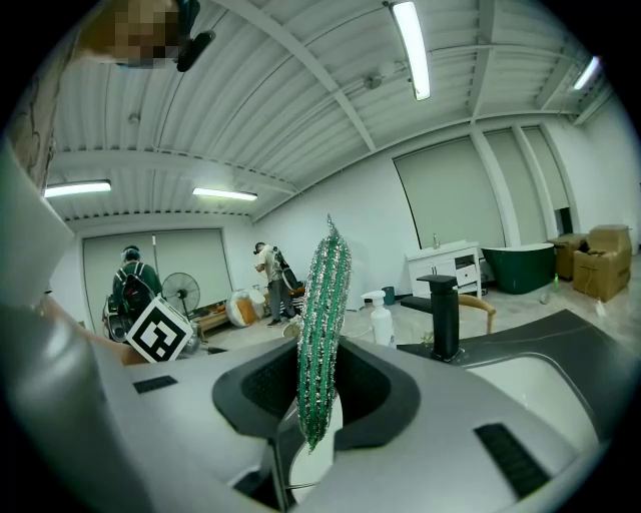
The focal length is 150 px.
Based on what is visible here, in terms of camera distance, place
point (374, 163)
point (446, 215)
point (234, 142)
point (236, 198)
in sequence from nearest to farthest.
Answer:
point (234, 142) → point (446, 215) → point (374, 163) → point (236, 198)

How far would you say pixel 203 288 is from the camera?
326.0 centimetres

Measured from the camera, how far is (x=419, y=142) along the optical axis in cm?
200.6

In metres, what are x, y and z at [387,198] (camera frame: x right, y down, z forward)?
(1.201, -1.148, 2.492)

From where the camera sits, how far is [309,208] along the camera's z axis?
3.43 metres

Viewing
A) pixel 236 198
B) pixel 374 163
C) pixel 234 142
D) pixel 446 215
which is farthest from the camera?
pixel 236 198

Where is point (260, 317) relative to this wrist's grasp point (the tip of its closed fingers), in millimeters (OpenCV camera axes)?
(-1472, 1305, 3360)

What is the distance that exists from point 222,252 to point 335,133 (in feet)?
12.86

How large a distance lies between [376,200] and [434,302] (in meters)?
2.77

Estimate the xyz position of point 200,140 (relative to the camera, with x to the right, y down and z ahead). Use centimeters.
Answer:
(-157.5, -159.4, 133.8)

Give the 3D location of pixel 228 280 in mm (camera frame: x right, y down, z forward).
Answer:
(-2580, 503, 3842)

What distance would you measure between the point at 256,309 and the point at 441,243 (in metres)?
4.08

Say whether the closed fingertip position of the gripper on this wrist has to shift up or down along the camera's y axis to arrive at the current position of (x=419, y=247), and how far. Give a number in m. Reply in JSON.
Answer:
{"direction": "up", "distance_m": 0.295}

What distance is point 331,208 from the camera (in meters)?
3.13

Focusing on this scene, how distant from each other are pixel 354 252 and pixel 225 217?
11.920 feet

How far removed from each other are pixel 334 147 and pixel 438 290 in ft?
9.66

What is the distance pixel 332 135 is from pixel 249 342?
3683 mm

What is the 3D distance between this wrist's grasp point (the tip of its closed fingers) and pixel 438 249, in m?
2.38

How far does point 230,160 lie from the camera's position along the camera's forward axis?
1.95 meters

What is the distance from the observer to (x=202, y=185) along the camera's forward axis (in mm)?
2240

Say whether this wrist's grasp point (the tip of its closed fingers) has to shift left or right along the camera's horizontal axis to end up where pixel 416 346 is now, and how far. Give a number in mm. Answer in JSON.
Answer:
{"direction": "right", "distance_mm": 255}

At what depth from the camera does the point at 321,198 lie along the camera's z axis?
10.610 ft

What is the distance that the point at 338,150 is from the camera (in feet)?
7.94

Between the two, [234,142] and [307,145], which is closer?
[234,142]

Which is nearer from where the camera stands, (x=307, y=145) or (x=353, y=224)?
(x=307, y=145)

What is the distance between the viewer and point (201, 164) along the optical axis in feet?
5.59

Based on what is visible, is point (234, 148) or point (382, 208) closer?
point (234, 148)
